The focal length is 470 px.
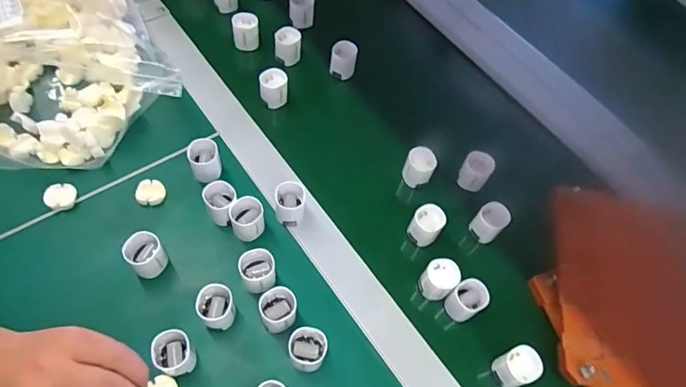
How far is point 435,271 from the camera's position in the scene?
44.6 cm

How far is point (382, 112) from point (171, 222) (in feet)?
0.989

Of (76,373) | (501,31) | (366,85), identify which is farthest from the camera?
(501,31)

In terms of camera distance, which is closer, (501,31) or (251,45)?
(251,45)

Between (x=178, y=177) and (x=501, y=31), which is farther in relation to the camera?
(x=501, y=31)

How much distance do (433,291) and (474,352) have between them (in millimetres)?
82

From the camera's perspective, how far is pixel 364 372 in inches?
15.66

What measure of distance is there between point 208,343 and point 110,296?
0.101m

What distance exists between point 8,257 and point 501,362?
1.510ft

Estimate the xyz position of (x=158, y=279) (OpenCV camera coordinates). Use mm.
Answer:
(-170, 79, 438)

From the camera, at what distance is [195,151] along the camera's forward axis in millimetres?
475

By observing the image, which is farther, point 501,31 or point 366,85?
point 501,31

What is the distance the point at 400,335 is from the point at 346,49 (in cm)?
33.2

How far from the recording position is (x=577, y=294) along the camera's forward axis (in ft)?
1.416

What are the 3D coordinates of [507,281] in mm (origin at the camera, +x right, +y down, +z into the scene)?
(170, 91, 489)

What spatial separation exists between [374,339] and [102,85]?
1.306 feet

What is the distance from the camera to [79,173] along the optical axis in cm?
47.3

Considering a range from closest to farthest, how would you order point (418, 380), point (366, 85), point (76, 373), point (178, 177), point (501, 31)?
point (76, 373) → point (418, 380) → point (178, 177) → point (366, 85) → point (501, 31)

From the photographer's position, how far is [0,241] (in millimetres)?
440

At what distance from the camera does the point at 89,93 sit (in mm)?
521

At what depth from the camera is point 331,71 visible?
1.917 ft

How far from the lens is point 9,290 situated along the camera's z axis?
1.390 ft

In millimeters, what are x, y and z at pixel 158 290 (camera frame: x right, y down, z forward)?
(-169, 89, 434)
